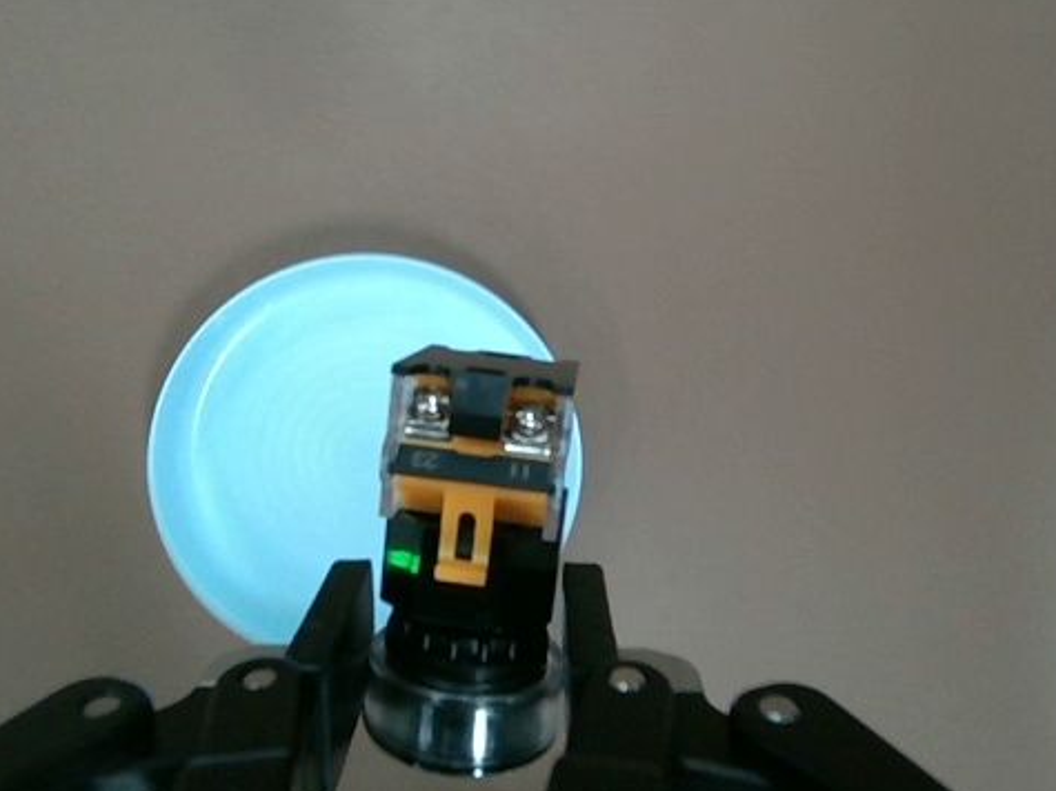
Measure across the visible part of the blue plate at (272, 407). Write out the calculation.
Physical size ≈ 17.4 cm
Opposite edges: (177, 571), (441, 267)
Size in the image = √((441 − 177)² + (571 − 267)²) = 403 px
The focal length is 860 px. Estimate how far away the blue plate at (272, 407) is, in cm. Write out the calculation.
Distance from the camera = focal length × physical size / size in the image = 860 × 17.4 / 403 = 37.1 cm
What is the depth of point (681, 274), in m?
0.393
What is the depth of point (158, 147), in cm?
36.2
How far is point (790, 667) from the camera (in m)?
0.428
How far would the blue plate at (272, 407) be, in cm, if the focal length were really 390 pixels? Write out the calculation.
Distance from the camera = focal length × physical size / size in the image = 390 × 17.4 / 403 = 16.8 cm
